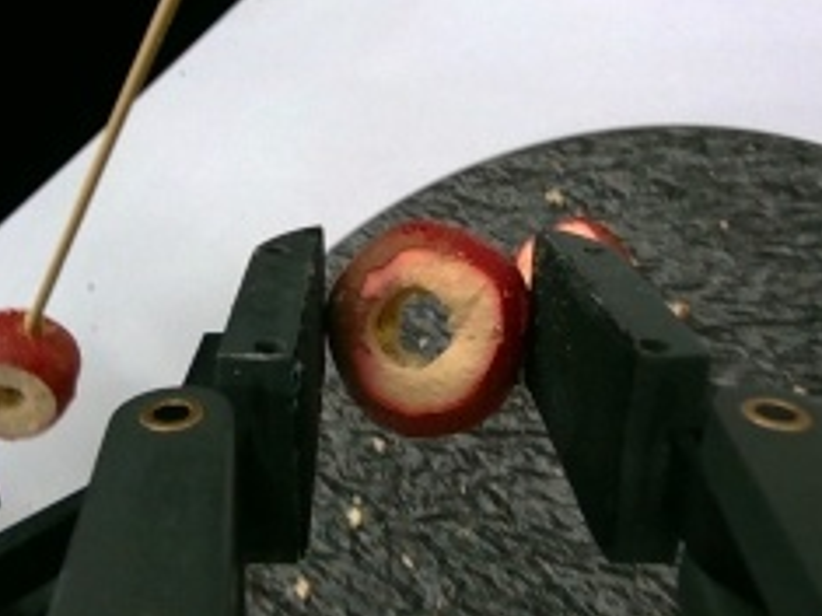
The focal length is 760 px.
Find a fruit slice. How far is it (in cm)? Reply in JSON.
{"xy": [424, 267], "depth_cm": 8.5}
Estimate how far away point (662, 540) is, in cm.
7.6
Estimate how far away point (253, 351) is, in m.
0.075
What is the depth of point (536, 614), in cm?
15.5
